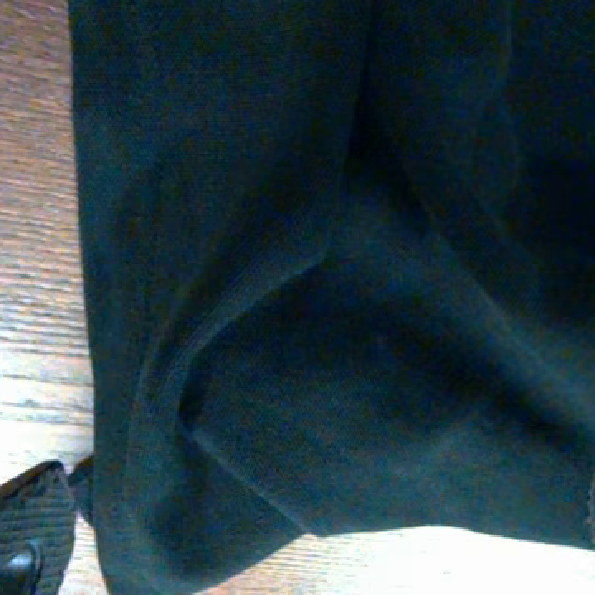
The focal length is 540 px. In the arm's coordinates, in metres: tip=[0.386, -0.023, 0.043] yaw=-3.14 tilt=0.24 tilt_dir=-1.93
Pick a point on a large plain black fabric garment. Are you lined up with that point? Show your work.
Large plain black fabric garment: at (471, 220)
Spot straight below the gripper: (317, 386)
Offset right in the picture ≈ 0.039 m
Offset up in the picture ≈ 0.043 m
Picture right, in the arm's axes = (cos(yaw), sin(yaw)) = (cos(-3.14), sin(-3.14)) = (-1.000, -0.002)
Picture up, in the arm's axes = (-sin(yaw), cos(yaw)) = (0.002, -1.000)
Move = offset right × picture right + offset up × picture up = 0.039 × (-1.000, -0.002) + 0.043 × (0.002, -1.000) = (-0.039, -0.043) m
Target = tip + move = (0.386, -0.023) + (-0.039, -0.043) = (0.347, -0.066) m
Length of the move = √((-0.039)² + (-0.043)²) = 0.058 m
Lined up (within 0.02 m)? 0.058 ≥ 0.02, so no
